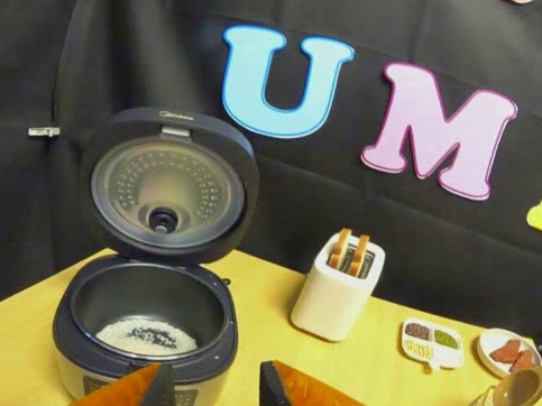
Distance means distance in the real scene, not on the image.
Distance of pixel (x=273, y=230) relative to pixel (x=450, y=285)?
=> 52.7 centimeters
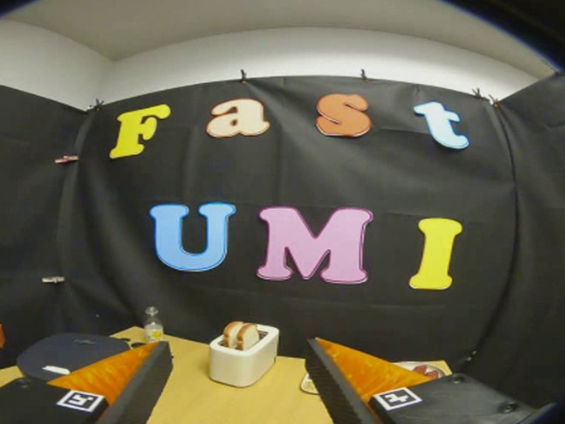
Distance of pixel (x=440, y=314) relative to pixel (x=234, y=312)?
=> 74.0 centimeters
